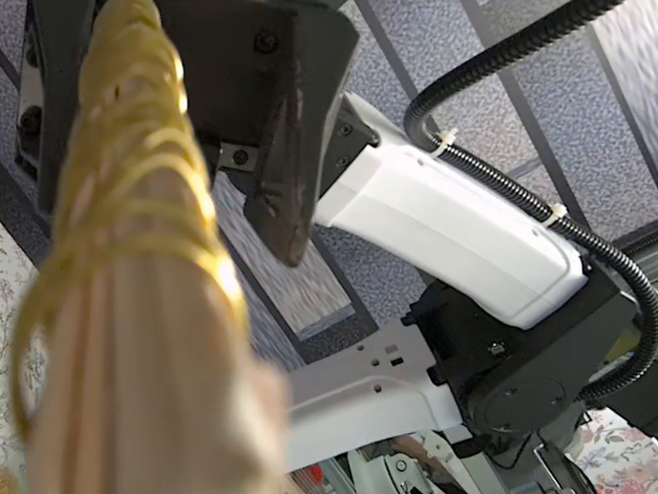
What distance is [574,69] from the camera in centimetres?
78.1

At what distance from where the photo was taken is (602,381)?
0.502m

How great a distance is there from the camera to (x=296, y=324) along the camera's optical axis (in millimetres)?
876

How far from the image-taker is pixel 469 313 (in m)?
0.501

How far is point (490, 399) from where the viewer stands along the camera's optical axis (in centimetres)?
47.8

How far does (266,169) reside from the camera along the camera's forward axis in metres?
0.212

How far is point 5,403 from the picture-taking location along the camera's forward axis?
0.542 metres

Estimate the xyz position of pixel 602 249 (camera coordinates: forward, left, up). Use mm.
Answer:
(454, -148, 1)

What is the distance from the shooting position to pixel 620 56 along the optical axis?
78.3 cm

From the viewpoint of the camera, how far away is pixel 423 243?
0.381 m
